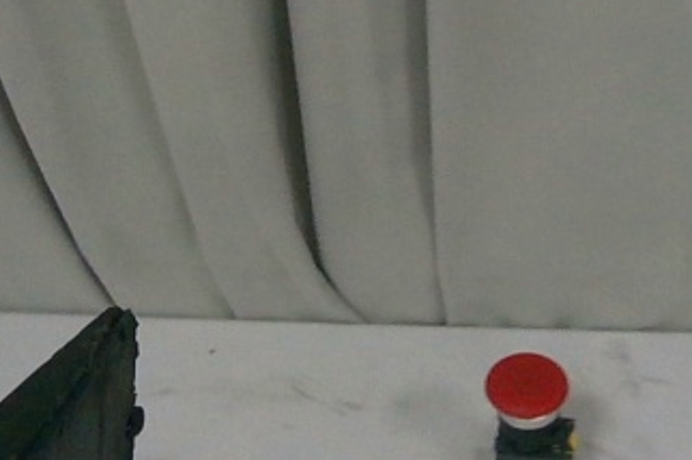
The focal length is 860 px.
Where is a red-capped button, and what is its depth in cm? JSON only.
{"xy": [525, 387], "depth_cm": 38.9}
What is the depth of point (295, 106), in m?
0.455
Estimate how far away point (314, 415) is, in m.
0.492
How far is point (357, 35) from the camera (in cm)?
41.3
